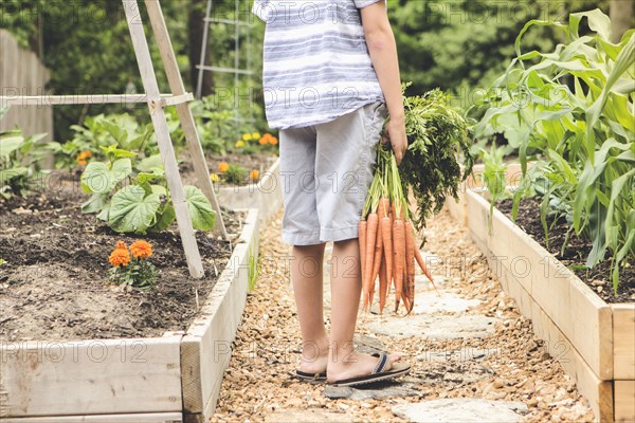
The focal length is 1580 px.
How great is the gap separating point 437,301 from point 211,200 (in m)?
1.33

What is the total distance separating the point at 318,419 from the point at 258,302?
9.72ft

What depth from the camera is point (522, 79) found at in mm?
6107

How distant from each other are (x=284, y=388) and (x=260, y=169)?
21.4 feet

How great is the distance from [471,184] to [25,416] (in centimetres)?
650

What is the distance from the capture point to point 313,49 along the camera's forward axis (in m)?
5.40

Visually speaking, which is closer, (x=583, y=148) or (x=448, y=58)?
(x=583, y=148)

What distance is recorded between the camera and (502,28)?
18351 mm

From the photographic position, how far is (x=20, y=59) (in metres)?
15.5

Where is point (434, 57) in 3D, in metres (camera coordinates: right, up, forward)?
(1.43, 1.89, 19.37)

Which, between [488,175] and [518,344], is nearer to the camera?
[518,344]

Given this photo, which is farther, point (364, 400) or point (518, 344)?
point (518, 344)

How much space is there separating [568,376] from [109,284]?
5.72ft

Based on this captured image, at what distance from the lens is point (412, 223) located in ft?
19.6

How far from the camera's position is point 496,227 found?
27.3ft

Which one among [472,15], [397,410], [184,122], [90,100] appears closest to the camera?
[397,410]

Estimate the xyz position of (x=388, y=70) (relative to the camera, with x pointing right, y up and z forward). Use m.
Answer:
(0.24, 0.48, 5.39)

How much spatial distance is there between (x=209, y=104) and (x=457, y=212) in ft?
11.4

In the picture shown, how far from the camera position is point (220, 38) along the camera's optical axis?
2106 cm

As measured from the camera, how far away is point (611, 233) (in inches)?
224

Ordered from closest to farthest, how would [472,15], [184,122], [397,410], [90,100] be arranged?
[397,410]
[90,100]
[184,122]
[472,15]

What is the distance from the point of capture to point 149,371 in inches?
189

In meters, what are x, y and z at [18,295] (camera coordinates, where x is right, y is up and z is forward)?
(-1.06, -0.30, 5.62)
